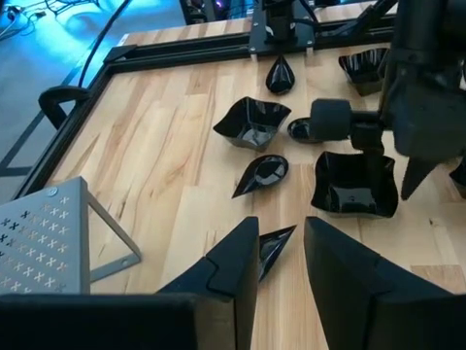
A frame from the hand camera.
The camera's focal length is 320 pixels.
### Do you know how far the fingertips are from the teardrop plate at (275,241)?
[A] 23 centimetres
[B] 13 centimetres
[A]

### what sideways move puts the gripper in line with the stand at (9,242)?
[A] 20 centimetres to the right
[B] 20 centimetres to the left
[B]

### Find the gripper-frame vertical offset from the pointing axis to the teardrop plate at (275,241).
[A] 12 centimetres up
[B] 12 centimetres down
[B]

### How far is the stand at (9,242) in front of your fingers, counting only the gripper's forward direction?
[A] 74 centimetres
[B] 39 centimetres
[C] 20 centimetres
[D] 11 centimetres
[D]

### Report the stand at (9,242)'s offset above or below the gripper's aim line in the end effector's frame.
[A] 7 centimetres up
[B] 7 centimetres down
[B]

